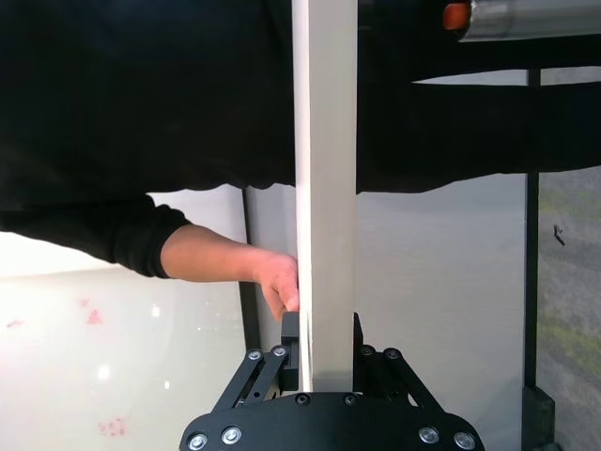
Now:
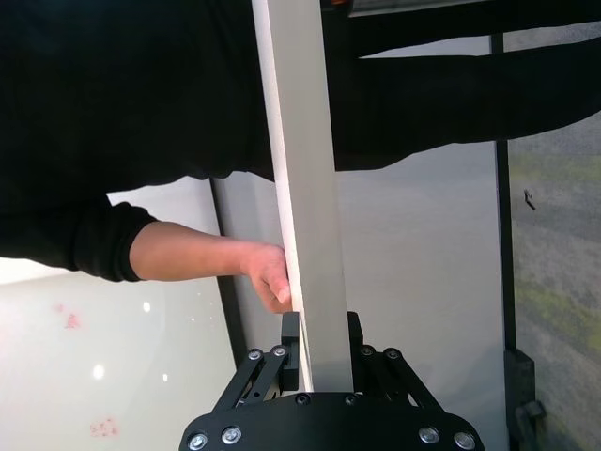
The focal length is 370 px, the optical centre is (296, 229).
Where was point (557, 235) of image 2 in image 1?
[587, 272]
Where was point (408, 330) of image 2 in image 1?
[426, 356]
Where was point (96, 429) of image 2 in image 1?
[105, 428]
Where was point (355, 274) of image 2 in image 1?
[376, 295]
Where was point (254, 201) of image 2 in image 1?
[283, 214]
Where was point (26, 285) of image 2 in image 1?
[55, 277]
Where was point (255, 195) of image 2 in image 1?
[285, 210]
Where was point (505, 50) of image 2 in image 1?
[542, 84]
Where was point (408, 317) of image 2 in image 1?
[427, 343]
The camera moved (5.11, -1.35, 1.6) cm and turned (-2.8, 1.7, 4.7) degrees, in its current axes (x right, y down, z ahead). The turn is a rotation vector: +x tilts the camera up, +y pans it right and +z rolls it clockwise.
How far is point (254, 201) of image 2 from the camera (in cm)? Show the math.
Same point in image 1: (283, 214)
Lens distortion: small
Without the rotation = (283, 214) rotated by (2.8, -1.7, -4.7) degrees = (270, 197)
Parallax in x = 270 - 254 = 16 px
Pixels from centre = 270 - 296 = -26 px
Depth = (focal length × move right - pixels from centre × move ahead) / parallax = (370 × 5.11 - (-26) × 1.6) / 16 = (1890.7 - (-41.6)) / 16 = 1932.3 / 16 = 120.8 cm
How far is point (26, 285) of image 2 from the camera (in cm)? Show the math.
Same point in image 1: (55, 277)
Lens distortion: small
Without the rotation = (55, 277) rotated by (2.8, -1.7, -4.7) degrees = (45, 280)
Parallax in x = 45 - 26 = 19 px
Pixels from centre = 45 - 296 = -251 px
Depth = (focal length × move right - pixels from centre × move ahead) / parallax = (370 × 5.11 - (-251) × 1.6) / 19 = (1890.7 - (-401.6)) / 19 = 2292.3 / 19 = 120.6 cm
